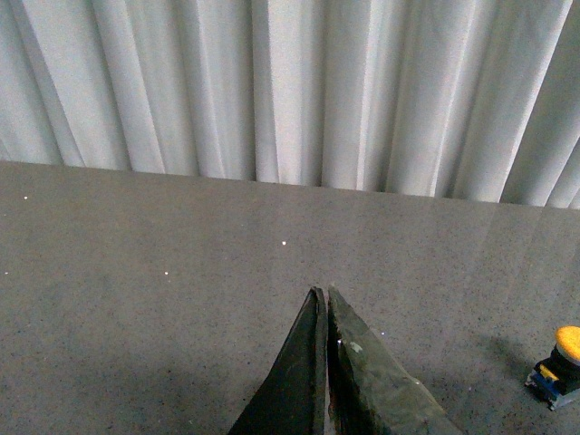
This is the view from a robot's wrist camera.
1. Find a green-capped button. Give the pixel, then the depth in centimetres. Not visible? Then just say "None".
None
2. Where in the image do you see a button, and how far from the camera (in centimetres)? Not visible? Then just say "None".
<562, 365>, 31.1 centimeters
